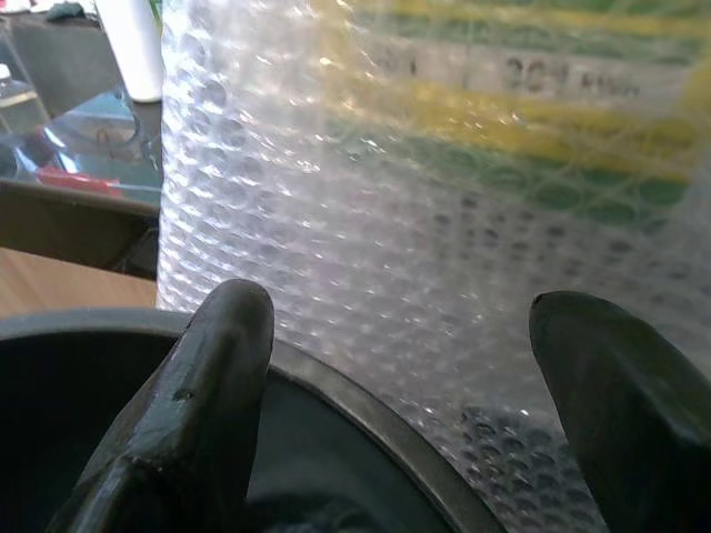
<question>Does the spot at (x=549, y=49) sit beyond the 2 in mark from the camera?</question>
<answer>Yes</answer>
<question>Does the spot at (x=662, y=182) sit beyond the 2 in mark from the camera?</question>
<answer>Yes</answer>
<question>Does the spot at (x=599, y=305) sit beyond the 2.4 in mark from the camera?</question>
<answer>Yes</answer>
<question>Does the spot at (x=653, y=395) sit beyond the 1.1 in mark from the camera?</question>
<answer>Yes</answer>
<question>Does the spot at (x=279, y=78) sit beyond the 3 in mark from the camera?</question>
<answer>Yes</answer>
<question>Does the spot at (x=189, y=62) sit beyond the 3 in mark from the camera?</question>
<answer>Yes</answer>
